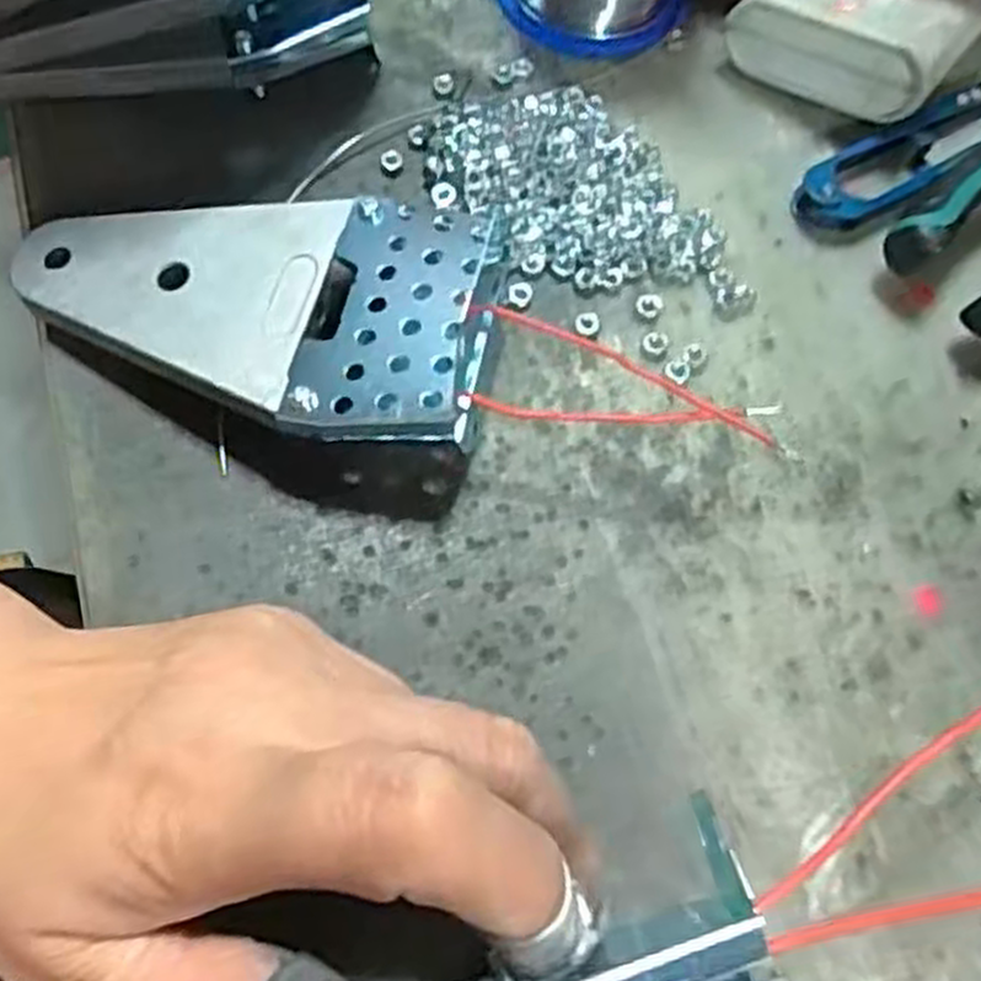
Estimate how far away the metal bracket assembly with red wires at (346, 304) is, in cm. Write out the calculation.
Edges: (11, 270), (774, 445)
Actual span ~ 20.6 cm
Span in pixels = sqrt((774 - 11)**2 + (445 - 270)**2) = 783 px
Focal length ~ 970 px
Distance from the camera = focal length * actual span / span in pixels = 970 * 20.6 / 783 = 25.5 cm
